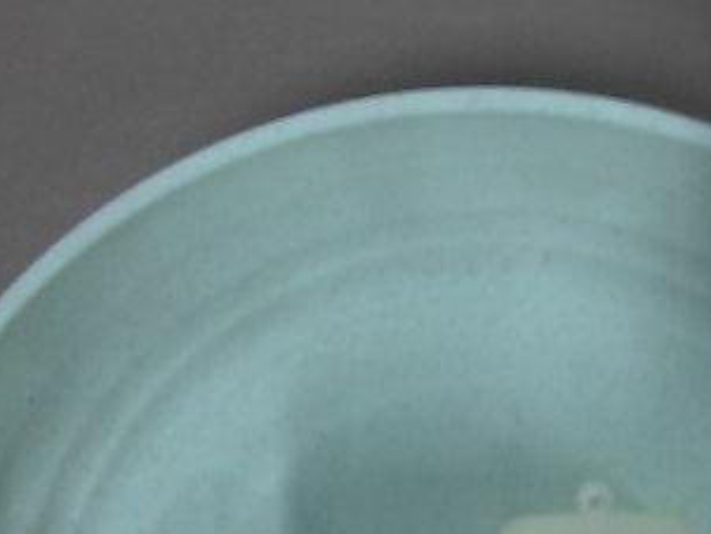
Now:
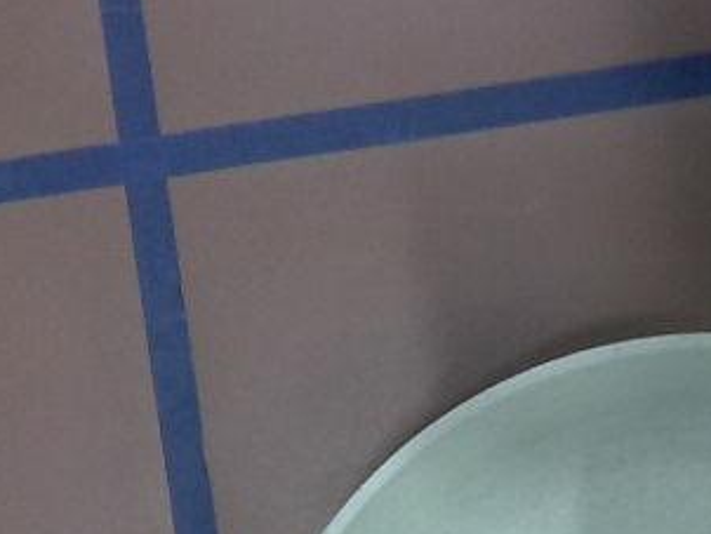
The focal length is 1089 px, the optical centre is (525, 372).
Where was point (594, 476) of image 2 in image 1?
[431, 285]
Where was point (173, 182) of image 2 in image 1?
out of view
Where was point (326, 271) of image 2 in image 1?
out of view
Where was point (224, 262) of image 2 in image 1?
out of view
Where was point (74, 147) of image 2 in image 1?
out of view
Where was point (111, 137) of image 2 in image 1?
out of view
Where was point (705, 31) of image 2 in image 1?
out of view
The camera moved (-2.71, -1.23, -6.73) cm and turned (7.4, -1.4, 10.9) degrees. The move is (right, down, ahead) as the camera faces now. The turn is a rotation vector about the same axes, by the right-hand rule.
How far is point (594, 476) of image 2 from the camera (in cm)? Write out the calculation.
Same point in image 1: (431, 285)
Lens distortion: small
Corrected for the turn = (431, 285) rotated by (-7.4, 1.4, -10.9) degrees = (456, 442)
Parallax in x = 456 - 594 = -138 px
Pixels from centre = 456 - 525 = -69 px
Depth = (focal length * move right - pixels from centre * move ahead) / parallax = (1089 * (-2.71) - (-69) * (-6.73)) / (-138) = (-2951.19 - 464.37) / (-138) = -3415.56 / (-138) = 24.8 cm
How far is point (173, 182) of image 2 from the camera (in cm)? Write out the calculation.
Same point in image 1: out of view, so can't triangulate
Depth ≈ 25.2 cm
